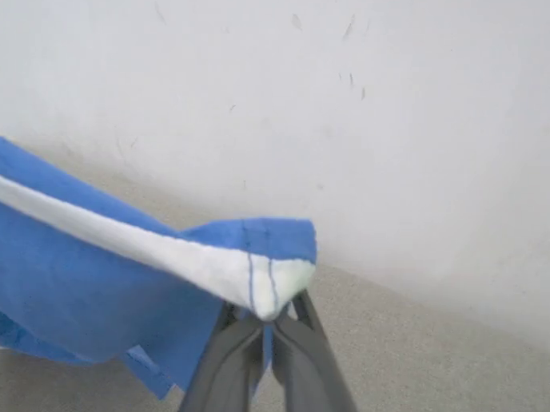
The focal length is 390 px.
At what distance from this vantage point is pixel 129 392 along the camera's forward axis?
1.140 feet

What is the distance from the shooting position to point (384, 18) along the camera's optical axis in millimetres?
438

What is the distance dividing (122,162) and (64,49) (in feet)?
0.68

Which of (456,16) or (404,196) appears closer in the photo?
(456,16)

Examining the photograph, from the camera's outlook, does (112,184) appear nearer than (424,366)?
No

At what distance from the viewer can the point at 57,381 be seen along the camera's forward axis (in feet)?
1.16

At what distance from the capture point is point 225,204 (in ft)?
2.27

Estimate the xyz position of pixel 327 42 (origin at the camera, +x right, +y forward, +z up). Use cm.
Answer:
(6.0, 47.8, 18.9)

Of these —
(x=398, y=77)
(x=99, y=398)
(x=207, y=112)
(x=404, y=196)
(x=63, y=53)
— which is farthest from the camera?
(x=63, y=53)

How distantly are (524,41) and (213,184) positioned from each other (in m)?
0.47

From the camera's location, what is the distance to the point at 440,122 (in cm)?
46.0

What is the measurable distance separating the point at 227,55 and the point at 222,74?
0.092 feet

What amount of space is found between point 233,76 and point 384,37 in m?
0.21

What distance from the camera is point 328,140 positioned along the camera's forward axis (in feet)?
1.76

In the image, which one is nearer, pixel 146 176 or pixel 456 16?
pixel 456 16

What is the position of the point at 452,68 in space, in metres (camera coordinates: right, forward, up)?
(0.186, 0.429, 0.144)

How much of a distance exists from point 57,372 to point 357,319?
32.2 cm

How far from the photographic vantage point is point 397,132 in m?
0.49

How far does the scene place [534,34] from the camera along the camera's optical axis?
38.4cm

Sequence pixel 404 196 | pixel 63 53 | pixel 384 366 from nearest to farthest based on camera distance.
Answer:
pixel 384 366 → pixel 404 196 → pixel 63 53

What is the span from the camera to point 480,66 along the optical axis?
416 millimetres

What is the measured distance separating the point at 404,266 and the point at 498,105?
25.2 cm

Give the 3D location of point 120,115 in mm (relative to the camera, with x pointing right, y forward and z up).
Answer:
(-270, 703, 157)
